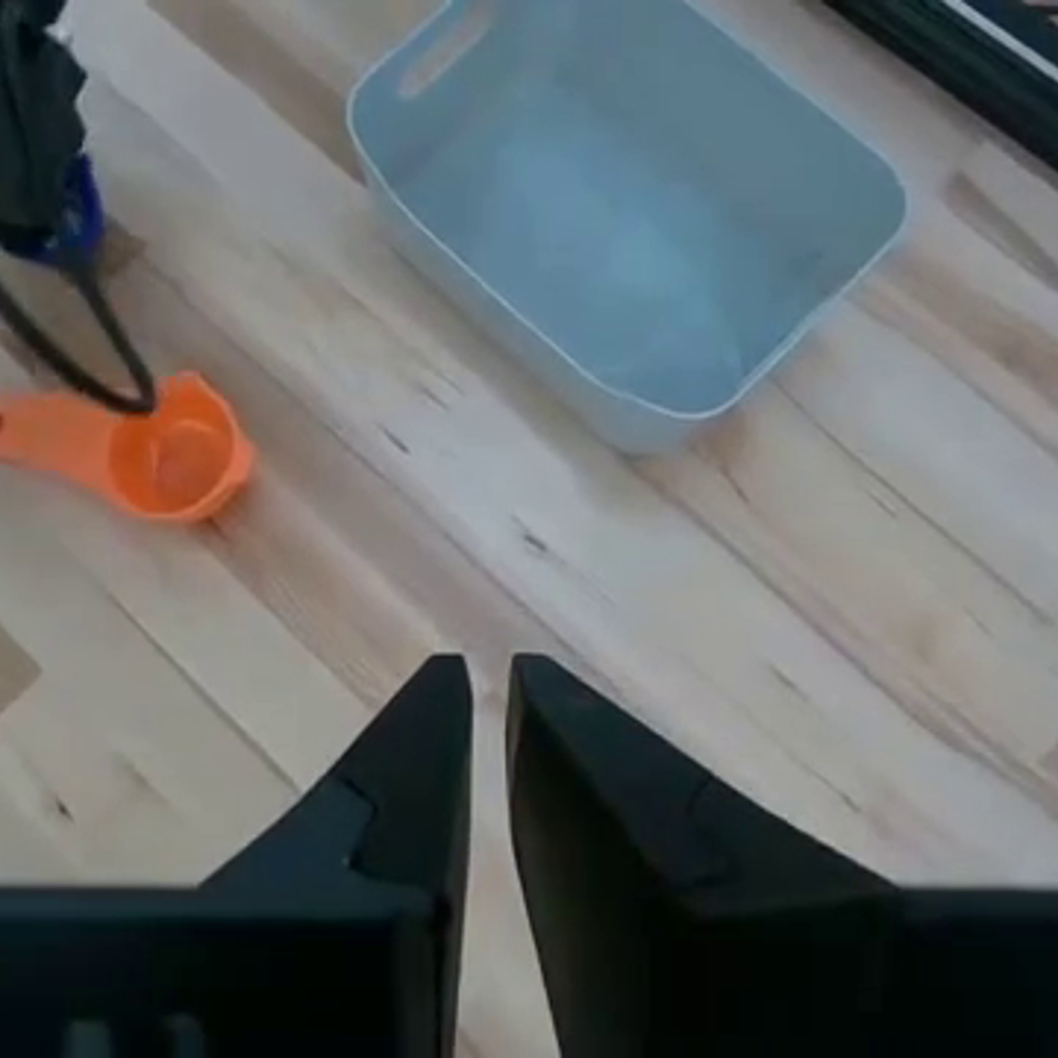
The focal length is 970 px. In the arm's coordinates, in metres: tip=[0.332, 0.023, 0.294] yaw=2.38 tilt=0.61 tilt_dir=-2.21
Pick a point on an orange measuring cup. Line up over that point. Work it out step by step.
Orange measuring cup: pixel (168, 459)
Going straight down, the gripper lands at: (491, 761)
Gap right in the image ≈ -0.141 m
Gap up in the image ≈ 0.131 m
Image right, in the arm's axes = (cos(yaw), sin(yaw)) = (cos(2.38), sin(2.38)) = (-0.724, 0.690)
Image up, in the arm's axes = (-sin(yaw), cos(yaw)) = (-0.690, -0.724)
Move = gap right · image right + gap up · image up = -0.141 · (-0.724, 0.690) + 0.131 · (-0.690, -0.724) = (0.012, -0.192) m
New position = tip + move = (0.332, 0.023) + (0.012, -0.192) = (0.344, -0.169) m
Length of the move = √(0.012² + (-0.192)²) = 0.192 m
Lined up to begin with (within 0.02 m)? 0.192 ≥ 0.02, so no
